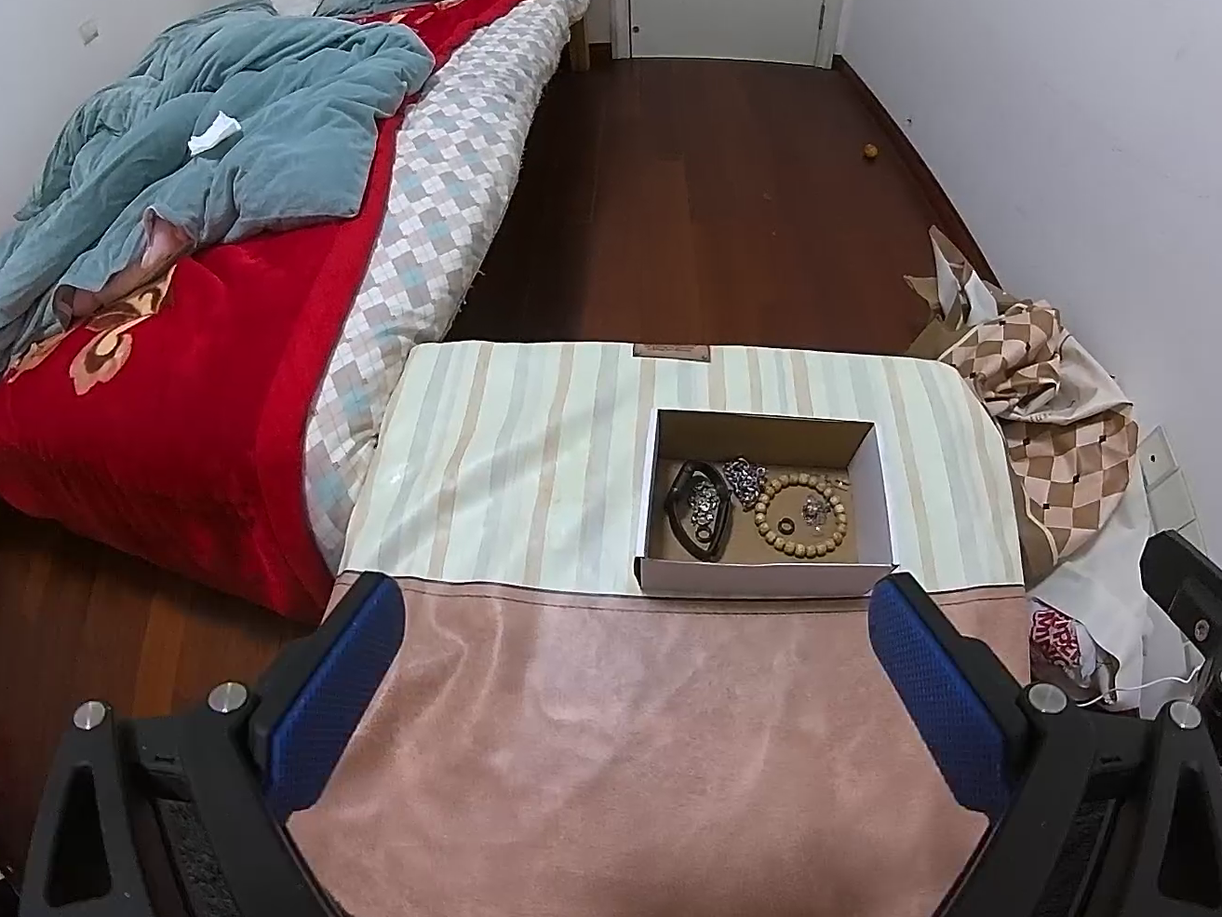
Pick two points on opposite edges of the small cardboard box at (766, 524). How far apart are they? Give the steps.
Real span ~ 13.6 cm
Endpoints: (762, 598), (772, 416)
Apparent span = sqrt((772 - 762)**2 + (598 - 416)**2) = 182 px
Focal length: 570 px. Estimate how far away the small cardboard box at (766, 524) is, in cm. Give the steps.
Depth = focal length * real span / apparent span = 570 * 13.6 / 182 = 42.6 cm
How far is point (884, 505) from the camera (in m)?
0.376
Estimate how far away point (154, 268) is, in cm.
57.3
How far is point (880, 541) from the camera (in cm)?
37.3
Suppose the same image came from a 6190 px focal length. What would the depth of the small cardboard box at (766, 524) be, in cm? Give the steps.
Depth = focal length * real span / apparent span = 6190 * 13.6 / 182 = 462.5 cm
